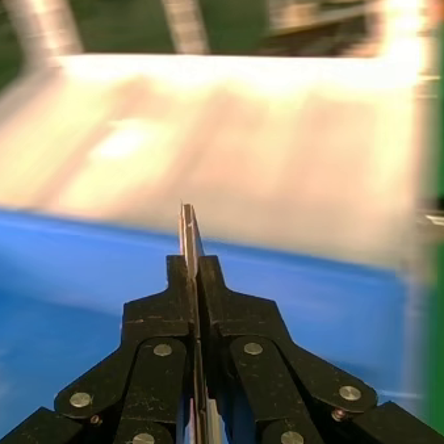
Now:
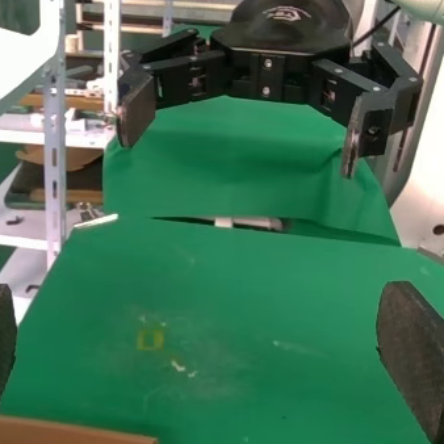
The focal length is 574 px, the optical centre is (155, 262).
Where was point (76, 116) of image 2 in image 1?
hidden
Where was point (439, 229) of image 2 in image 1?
out of view
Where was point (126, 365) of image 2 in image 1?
out of view
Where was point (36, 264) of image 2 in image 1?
hidden
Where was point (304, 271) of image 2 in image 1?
out of view
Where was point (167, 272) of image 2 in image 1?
out of view
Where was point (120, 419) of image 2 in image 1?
out of view
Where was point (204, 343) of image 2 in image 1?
out of view
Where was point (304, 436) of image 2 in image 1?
out of view
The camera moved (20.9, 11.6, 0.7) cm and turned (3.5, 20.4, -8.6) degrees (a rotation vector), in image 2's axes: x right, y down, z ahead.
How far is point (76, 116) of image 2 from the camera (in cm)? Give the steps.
In image 1: hidden, so can't triangulate
Depth ≈ 173.9 cm
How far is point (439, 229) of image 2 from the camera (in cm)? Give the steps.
In image 1: out of view, so can't triangulate
Depth ≈ 215.4 cm
